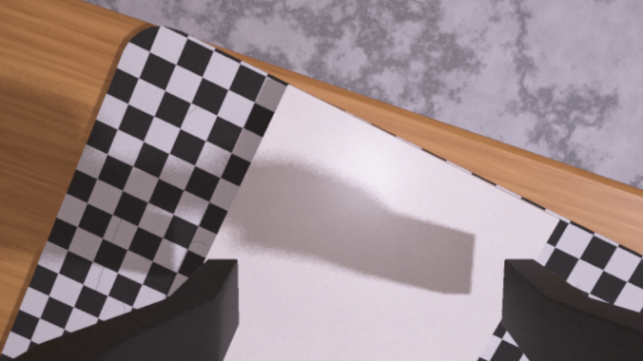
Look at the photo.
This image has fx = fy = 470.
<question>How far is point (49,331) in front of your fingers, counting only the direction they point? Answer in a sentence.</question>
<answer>Counting only the direction the gripper points, point (49,331) is ahead of the jaw tips by 2.5 cm.</answer>
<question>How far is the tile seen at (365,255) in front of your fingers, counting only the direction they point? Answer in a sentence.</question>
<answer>Counting only the direction the gripper points, the tile seen at (365,255) is ahead of the jaw tips by 1.4 cm.</answer>
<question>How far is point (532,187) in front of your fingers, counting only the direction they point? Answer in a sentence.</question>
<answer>Counting only the direction the gripper points, point (532,187) is ahead of the jaw tips by 2.1 cm.</answer>
